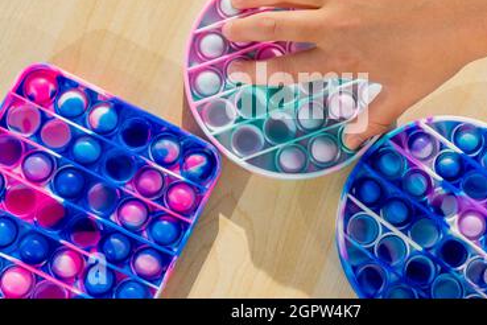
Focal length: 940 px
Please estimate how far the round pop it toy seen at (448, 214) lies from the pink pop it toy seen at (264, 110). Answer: around 4.7 inches
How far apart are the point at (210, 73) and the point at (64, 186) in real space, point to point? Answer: around 4.0 inches
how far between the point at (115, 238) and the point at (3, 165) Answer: around 2.9 inches
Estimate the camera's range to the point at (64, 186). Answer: around 20.5 inches
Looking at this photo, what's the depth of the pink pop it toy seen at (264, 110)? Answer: around 21.1 inches
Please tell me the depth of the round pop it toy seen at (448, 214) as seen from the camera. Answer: around 21.2 inches
